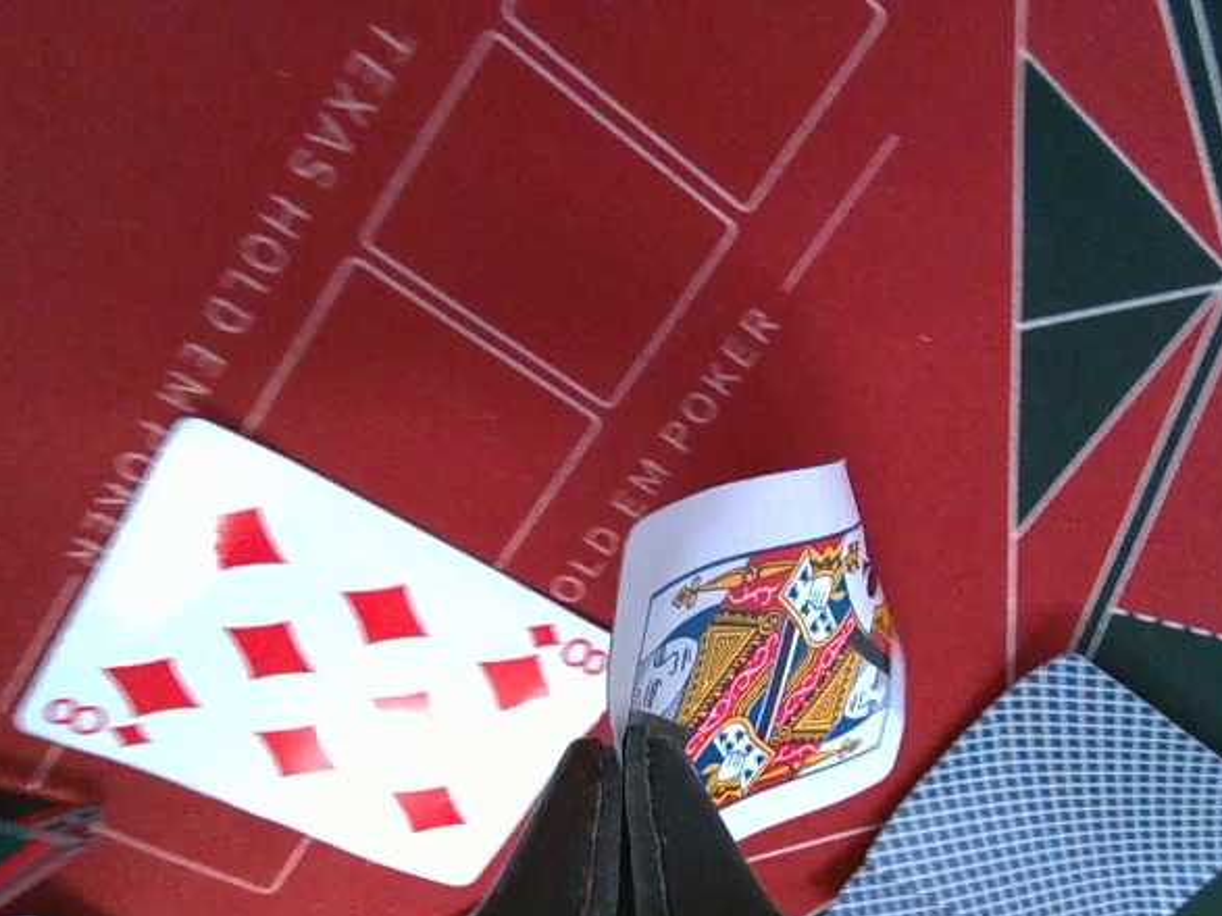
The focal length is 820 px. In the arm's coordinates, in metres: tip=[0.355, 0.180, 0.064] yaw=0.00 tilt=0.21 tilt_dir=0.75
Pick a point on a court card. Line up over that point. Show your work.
Court card: pixel (773, 646)
Spot straight below the gripper: (579, 602)
Error right in the picture ≈ 0.028 m
Error up in the picture ≈ 0.000 m
Picture right, in the arm's axes = (cos(yaw), sin(yaw)) = (cos(0.00), sin(0.00)) = (1.000, 0.000)
Picture up, in the arm's axes = (-sin(yaw), cos(yaw)) = (0.000, 1.000)
Move = error right × picture right + error up × picture up = 0.028 × (1.000, 0.000) + 0.000 × (0.000, 1.000) = (0.028, 0.000) m
Target = tip + move = (0.355, 0.180) + (0.028, 0.000) = (0.383, 0.180) m
Length of the move = √(0.028² + 0.000²) = 0.028 m
Lined up before moving (within 0.02 m)? 0.028 ≥ 0.02, so no
